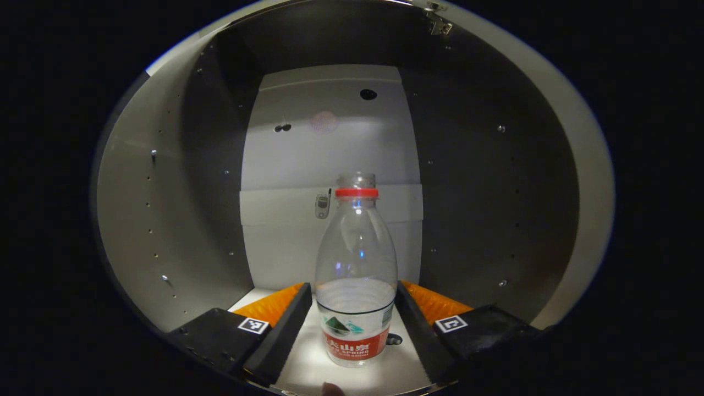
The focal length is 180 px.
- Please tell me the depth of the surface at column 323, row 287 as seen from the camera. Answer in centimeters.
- ~11.1 centimeters
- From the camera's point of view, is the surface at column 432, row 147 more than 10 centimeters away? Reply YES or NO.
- YES
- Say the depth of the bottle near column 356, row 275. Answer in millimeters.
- ~104 millimeters
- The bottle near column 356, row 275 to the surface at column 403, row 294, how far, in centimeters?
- ~5.0 centimeters
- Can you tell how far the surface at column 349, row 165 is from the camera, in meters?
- ~0.310 meters
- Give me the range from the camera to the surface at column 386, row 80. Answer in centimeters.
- ~32.2 centimeters
